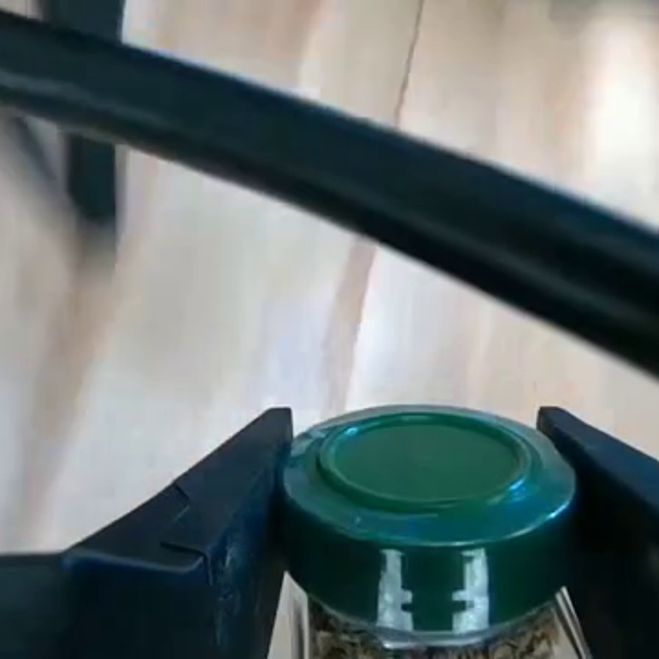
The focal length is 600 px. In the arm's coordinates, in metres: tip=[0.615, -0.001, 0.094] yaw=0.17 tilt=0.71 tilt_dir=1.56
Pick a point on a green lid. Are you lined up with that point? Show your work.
Green lid: at (315, 522)
Going straight down, the gripper lands at: (418, 434)
Offset right in the picture ~ -0.021 m
Offset up in the picture ~ -0.017 m
Picture right, in the arm's axes = (cos(yaw), sin(yaw)) = (cos(0.17), sin(0.17)) = (0.986, 0.169)
Picture up, in the arm's axes = (-sin(yaw), cos(yaw)) = (-0.169, 0.986)
Move = offset right * picture right + offset up * picture up = -0.021 * (0.986, 0.169) + (-0.017) * (-0.169, 0.986) = (-0.018, -0.020) m
New position = tip + move = (0.615, -0.001) + (-0.018, -0.020) = (0.597, -0.021) m
Distance to move = sqrt((-0.018)**2 + (-0.020)**2) = 0.027 m
Lined up (within 0.02 m)? 0.027 >= 0.02, so no
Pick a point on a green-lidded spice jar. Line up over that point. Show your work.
Green-lidded spice jar: at (427, 522)
Going straight down, the gripper lands at: (418, 434)
Offset right in the picture ~ -0.007 m
Offset up in the picture ~ -0.016 m
Picture right, in the arm's axes = (cos(yaw), sin(yaw)) = (cos(0.17), sin(0.17)) = (0.986, 0.169)
Picture up, in the arm's axes = (-sin(yaw), cos(yaw)) = (-0.169, 0.986)
Move = offset right * picture right + offset up * picture up = -0.007 * (0.986, 0.169) + (-0.016) * (-0.169, 0.986) = (-0.004, -0.017) m
New position = tip + move = (0.615, -0.001) + (-0.004, -0.017) = (0.611, -0.018) m
Distance to move = sqrt((-0.004)**2 + (-0.017)**2) = 0.017 m
Lined up before moving (within 0.02 m)? 0.017 < 0.02, so yes
